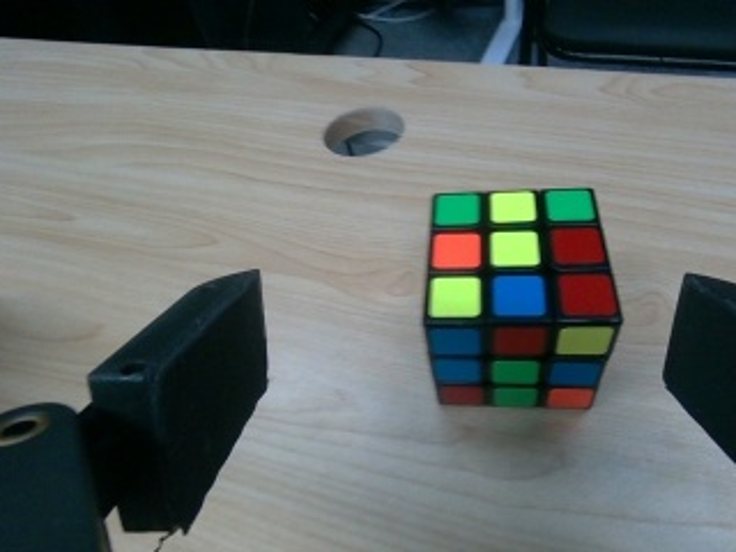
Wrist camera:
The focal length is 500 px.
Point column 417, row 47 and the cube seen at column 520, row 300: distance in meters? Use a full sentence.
distance from point column 417, row 47 to the cube seen at column 520, row 300 is roughly 1.71 meters

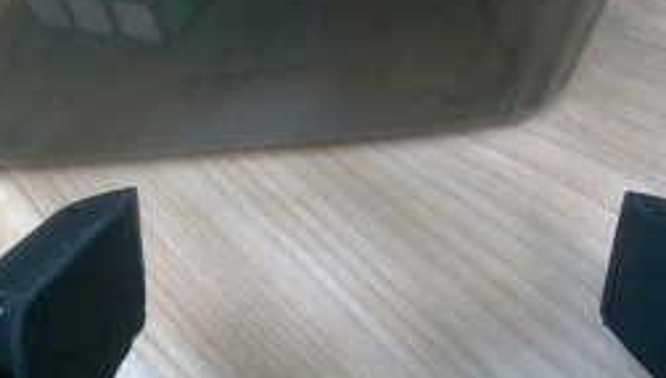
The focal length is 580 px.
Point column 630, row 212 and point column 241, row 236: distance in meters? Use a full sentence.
distance from point column 630, row 212 to point column 241, row 236 is roughly 0.09 meters

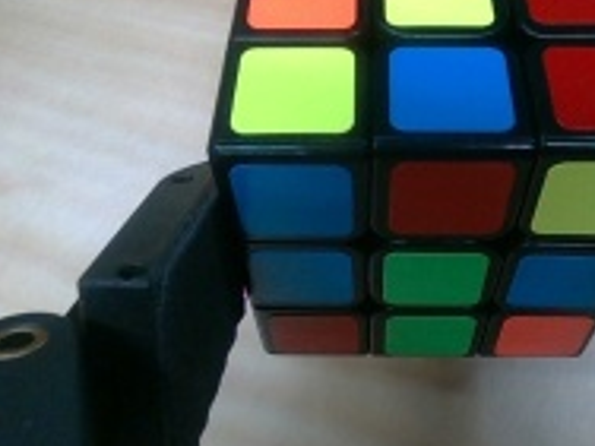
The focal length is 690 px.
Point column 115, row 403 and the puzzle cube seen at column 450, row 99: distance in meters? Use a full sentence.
distance from point column 115, row 403 to the puzzle cube seen at column 450, row 99 is roughly 0.05 meters

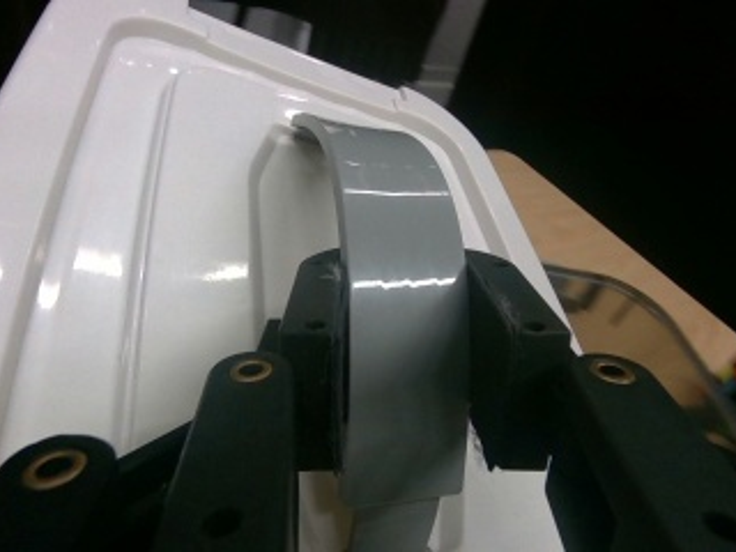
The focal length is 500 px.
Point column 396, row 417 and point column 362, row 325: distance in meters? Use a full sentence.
distance from point column 396, row 417 to point column 362, row 325 is roughly 0.02 meters

